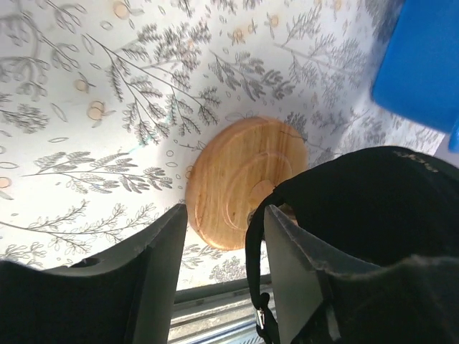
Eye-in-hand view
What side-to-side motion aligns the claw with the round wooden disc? 1.0 centimeters to the right
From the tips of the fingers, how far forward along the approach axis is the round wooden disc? 9.2 centimeters
